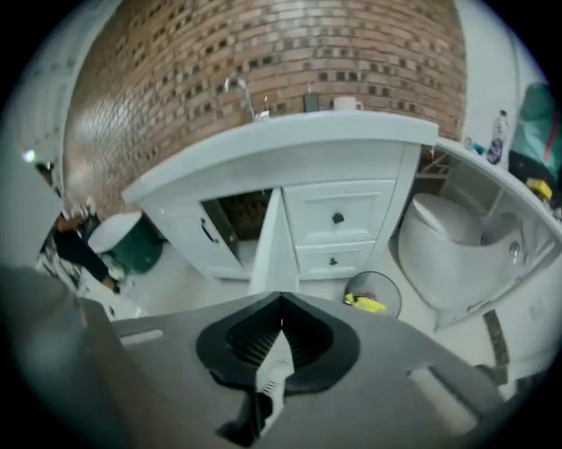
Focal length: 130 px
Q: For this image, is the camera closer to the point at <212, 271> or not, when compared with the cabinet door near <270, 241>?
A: nope
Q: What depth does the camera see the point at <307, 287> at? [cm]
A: Around 73.1 centimeters.
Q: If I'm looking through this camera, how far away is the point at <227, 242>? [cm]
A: That's 55.1 centimeters.
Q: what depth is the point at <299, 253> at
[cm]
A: Approximately 47.9 centimeters.
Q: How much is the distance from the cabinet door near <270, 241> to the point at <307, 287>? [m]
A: My estimate is 0.653 meters.
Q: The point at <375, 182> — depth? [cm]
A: About 27.8 centimeters from the camera.
